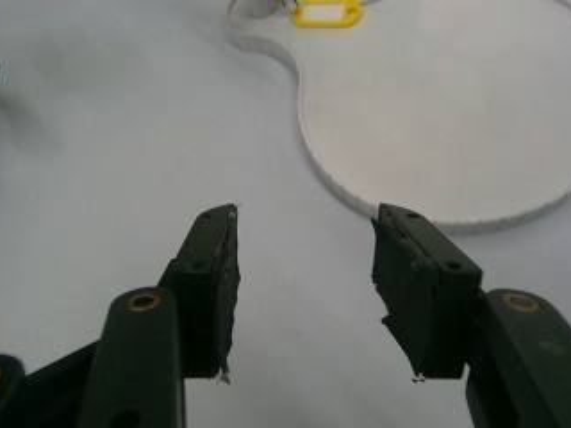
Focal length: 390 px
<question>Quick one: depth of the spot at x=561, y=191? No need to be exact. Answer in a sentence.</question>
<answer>The depth of the spot at x=561, y=191 is 19 centimetres.</answer>
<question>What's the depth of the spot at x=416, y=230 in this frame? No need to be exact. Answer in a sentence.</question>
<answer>Looking through the camera, the spot at x=416, y=230 is about 9 centimetres away.</answer>
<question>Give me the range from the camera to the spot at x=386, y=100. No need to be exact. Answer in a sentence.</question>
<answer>Relative to the camera, the spot at x=386, y=100 sits at a depth of 23 centimetres.</answer>
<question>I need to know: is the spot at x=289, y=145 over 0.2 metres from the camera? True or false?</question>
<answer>True</answer>
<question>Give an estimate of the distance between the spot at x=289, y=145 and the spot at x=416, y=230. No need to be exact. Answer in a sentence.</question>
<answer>The distance from the spot at x=289, y=145 to the spot at x=416, y=230 is 17 centimetres.</answer>
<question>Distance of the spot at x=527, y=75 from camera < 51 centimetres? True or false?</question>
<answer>True</answer>
